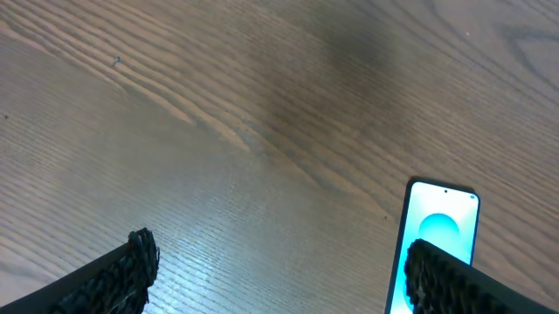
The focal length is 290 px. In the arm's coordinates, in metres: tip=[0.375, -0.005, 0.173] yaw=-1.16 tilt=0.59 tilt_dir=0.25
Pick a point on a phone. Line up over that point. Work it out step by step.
Phone: pixel (441, 204)
Going straight down, the gripper lands at: (259, 215)
Offset right in the image ≈ 0.182 m
Offset up in the image ≈ 0.012 m
Image right, in the arm's axes = (cos(yaw), sin(yaw)) = (cos(-1.16), sin(-1.16)) = (0.399, -0.917)
Image up, in the arm's axes = (-sin(yaw), cos(yaw)) = (0.917, 0.399)
Move = offset right · image right + offset up · image up = 0.182 · (0.399, -0.917) + 0.012 · (0.917, 0.399) = (0.084, -0.162) m
Goal = tip + move = (0.375, -0.005) + (0.084, -0.162) = (0.459, -0.167) m
Distance to move = √(0.084² + (-0.162)²) = 0.182 m
Already lined up (within 0.02 m)? 0.182 ≥ 0.02, so no
